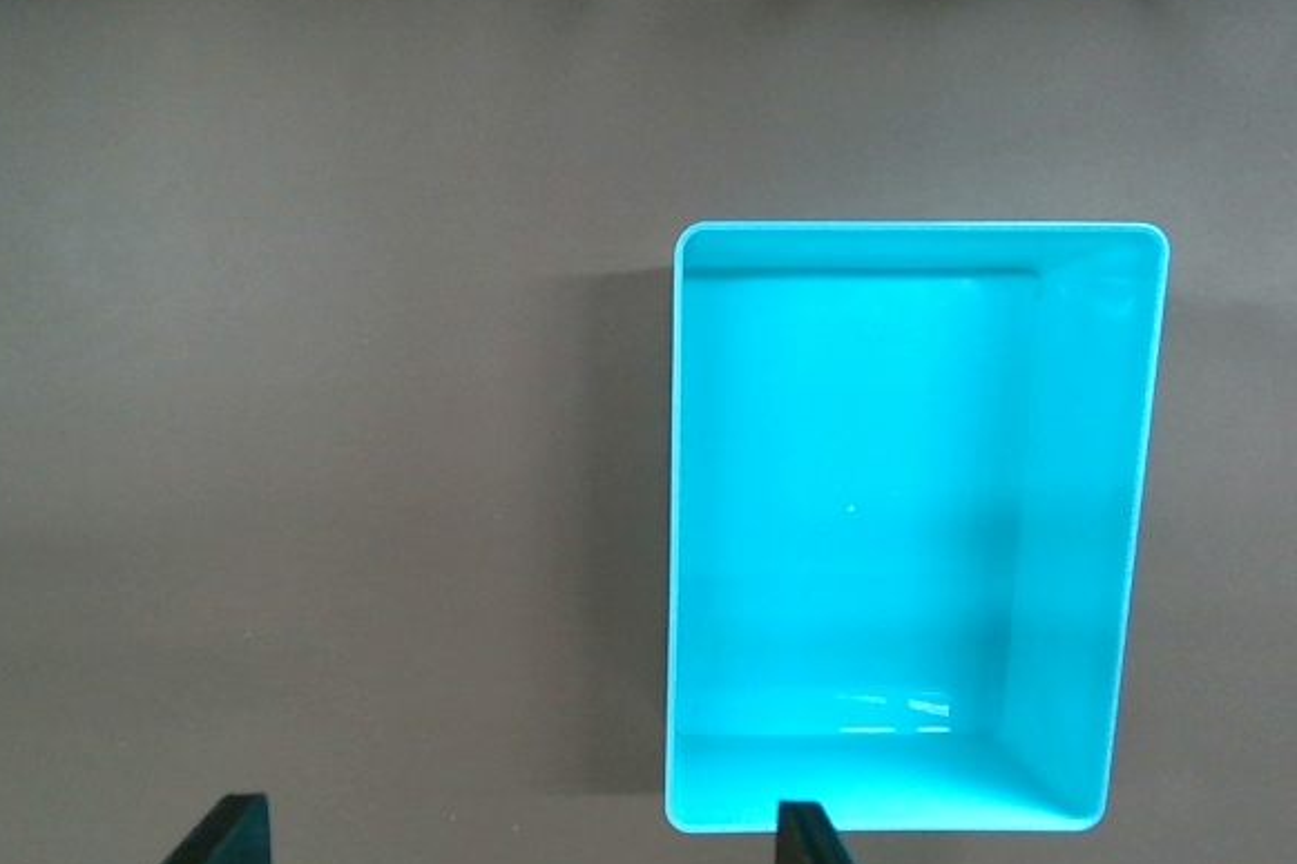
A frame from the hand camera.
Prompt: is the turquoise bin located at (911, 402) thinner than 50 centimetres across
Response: yes

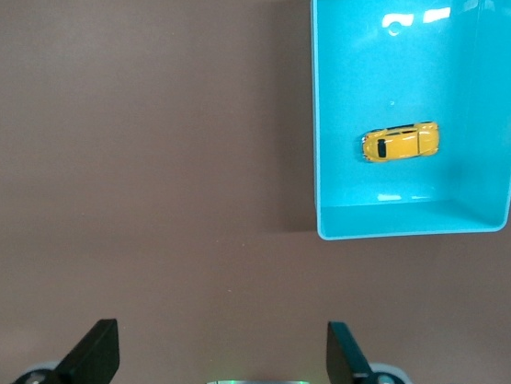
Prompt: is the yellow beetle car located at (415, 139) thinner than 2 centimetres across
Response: no

